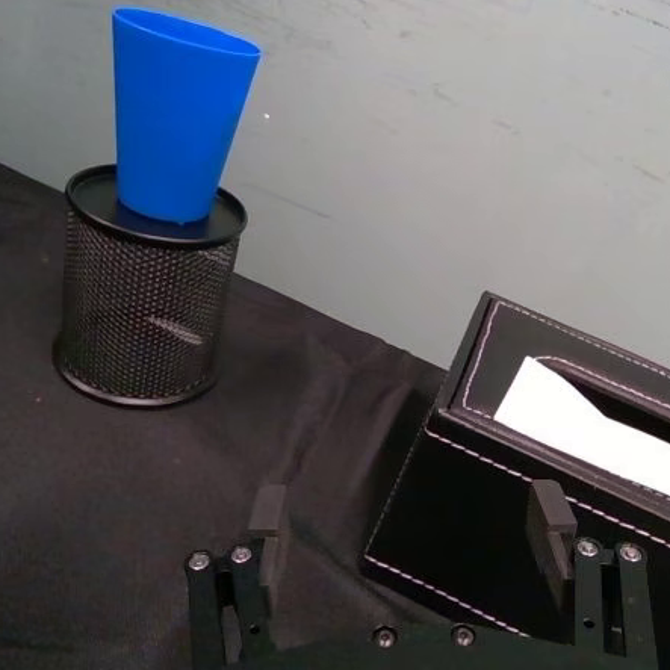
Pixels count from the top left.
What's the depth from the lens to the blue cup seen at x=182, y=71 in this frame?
23.6 centimetres
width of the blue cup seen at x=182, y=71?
5.1 centimetres
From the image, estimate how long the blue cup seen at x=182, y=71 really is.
9.3 centimetres
